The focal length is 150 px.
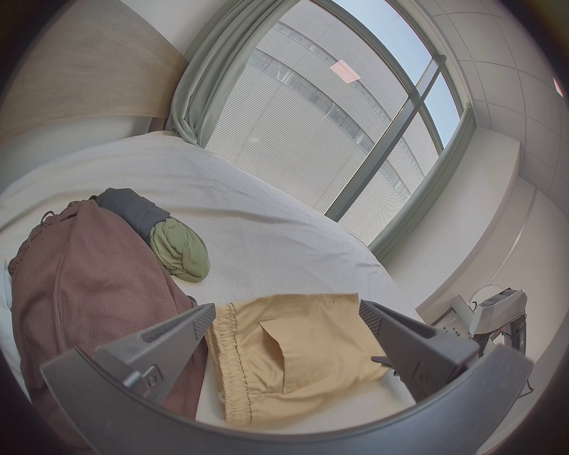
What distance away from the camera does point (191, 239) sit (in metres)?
0.252

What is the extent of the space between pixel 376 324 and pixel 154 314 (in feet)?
0.720

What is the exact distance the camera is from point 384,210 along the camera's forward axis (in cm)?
157.4

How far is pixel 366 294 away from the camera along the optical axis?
1.858 ft

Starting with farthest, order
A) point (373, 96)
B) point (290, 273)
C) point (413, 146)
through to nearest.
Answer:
point (413, 146)
point (373, 96)
point (290, 273)

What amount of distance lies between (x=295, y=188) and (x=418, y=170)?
1.498 m

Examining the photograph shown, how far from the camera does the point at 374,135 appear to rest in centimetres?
120.4

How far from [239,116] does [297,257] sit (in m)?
1.063

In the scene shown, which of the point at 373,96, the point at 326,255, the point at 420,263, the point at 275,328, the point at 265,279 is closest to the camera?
the point at 275,328

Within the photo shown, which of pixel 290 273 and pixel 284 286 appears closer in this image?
pixel 284 286

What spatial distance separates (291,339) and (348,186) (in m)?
1.484

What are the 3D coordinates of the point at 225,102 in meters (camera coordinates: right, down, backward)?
(-0.385, -0.819, -0.796)

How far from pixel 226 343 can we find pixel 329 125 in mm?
1438

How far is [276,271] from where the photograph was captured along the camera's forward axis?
387mm

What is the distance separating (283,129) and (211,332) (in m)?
1.265

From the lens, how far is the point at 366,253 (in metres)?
1.187

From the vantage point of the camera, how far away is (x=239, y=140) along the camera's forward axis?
1033 mm

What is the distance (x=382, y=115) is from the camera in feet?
3.600

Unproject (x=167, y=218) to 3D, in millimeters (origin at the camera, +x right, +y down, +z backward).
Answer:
(-226, -19, -253)

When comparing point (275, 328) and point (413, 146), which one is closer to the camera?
point (275, 328)

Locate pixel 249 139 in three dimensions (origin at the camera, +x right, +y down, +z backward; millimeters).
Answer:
(-262, -662, -1047)

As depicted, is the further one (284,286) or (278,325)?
(284,286)

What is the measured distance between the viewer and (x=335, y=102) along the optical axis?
995 mm
